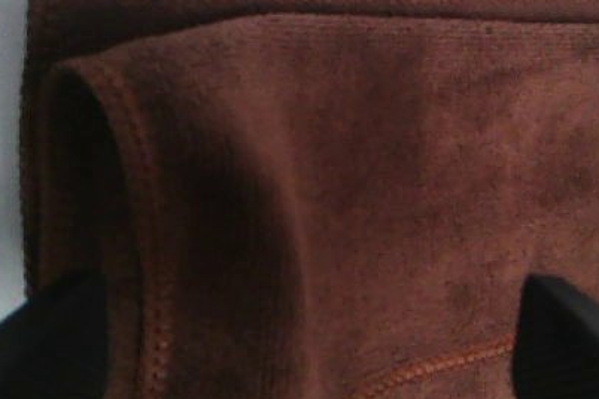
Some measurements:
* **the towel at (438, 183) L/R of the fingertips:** right
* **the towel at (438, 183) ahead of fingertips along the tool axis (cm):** 6.4
